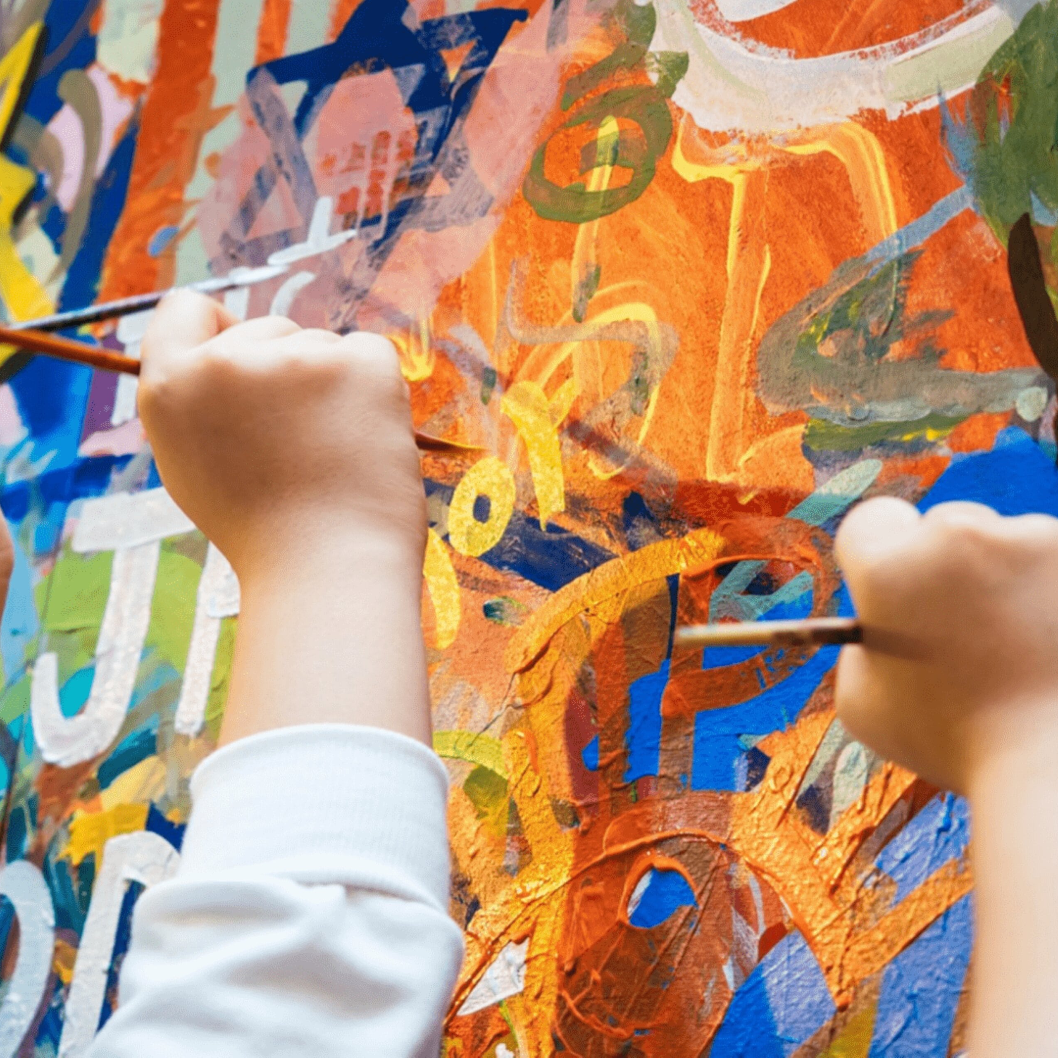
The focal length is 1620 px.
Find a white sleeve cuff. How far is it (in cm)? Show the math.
Pixel: (325, 813)
Edge pixels: (194, 800), (445, 822)
Apparent size = √((445 − 194)² + (822 − 800)²) = 252 px
Actual size ≈ 7.0 cm
Distance from the camera = focal length × actual size ÷ apparent size = 1620 × 7.0 ÷ 252 = 45.0 cm
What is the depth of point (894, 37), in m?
0.634
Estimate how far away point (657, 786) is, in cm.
62.5
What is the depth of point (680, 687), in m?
0.632
